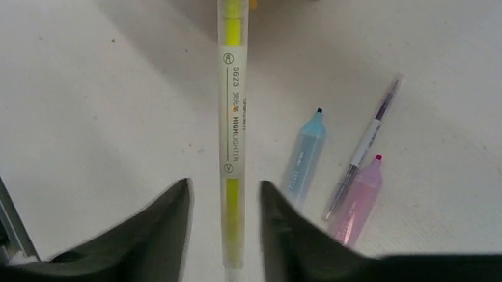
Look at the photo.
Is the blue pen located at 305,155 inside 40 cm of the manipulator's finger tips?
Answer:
yes
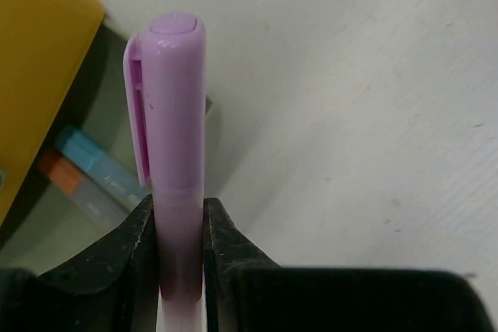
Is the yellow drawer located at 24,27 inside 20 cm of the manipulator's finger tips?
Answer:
yes
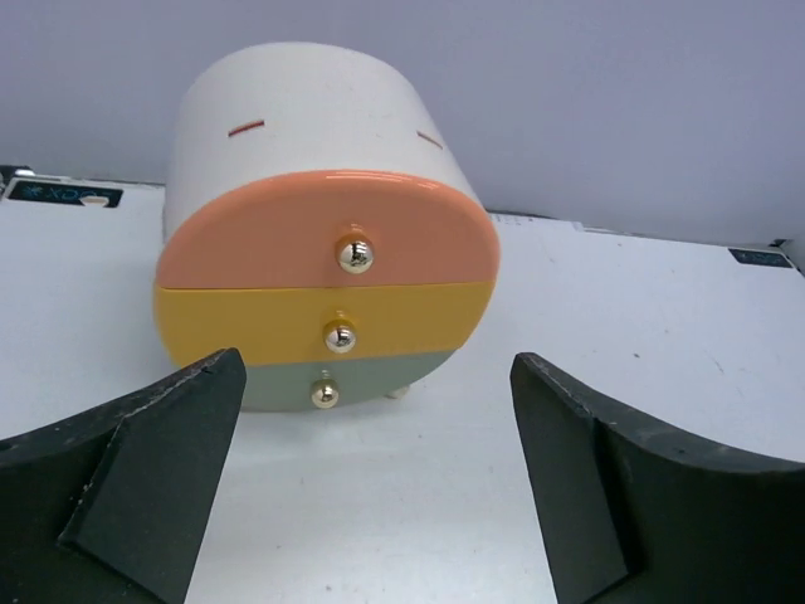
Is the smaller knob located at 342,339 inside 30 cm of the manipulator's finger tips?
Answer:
yes
